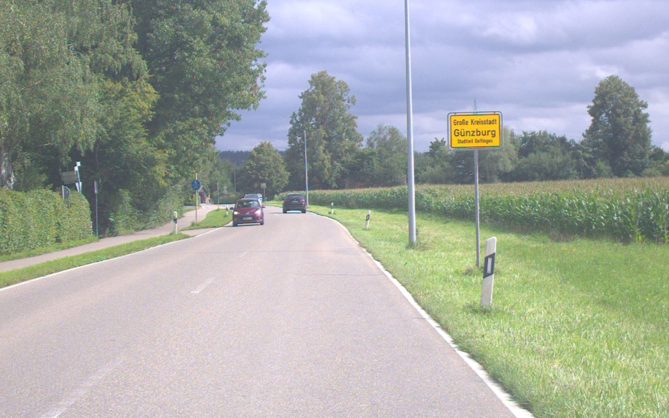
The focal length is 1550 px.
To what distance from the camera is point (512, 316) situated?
17.9 meters

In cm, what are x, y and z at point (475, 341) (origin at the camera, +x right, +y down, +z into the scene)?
(137, 128, 1503)

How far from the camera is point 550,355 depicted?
13917 mm

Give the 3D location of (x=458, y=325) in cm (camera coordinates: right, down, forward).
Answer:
(134, 126, 1680)

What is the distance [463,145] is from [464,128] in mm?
303

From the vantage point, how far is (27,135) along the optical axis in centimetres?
6285

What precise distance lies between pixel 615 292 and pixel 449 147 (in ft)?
19.2

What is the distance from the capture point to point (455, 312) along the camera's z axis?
18278 millimetres

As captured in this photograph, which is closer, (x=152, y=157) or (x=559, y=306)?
(x=559, y=306)

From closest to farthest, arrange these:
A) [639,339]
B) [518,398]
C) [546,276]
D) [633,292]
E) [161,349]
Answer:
1. [518,398]
2. [161,349]
3. [639,339]
4. [633,292]
5. [546,276]

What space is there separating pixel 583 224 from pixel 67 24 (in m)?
18.8

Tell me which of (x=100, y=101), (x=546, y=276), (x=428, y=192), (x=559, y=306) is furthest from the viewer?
(x=100, y=101)

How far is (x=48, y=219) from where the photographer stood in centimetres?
5814

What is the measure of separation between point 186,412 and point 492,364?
3818 mm

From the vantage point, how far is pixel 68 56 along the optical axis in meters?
61.3

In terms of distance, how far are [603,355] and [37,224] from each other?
43.7m

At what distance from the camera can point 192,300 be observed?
2042 centimetres

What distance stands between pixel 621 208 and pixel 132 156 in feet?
124

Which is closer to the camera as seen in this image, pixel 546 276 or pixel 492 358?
pixel 492 358

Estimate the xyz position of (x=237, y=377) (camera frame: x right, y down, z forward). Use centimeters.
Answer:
(-78, 134, 1239)

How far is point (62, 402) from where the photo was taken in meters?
10.8

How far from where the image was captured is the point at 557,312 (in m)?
19.6

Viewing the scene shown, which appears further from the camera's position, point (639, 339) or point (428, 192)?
point (428, 192)
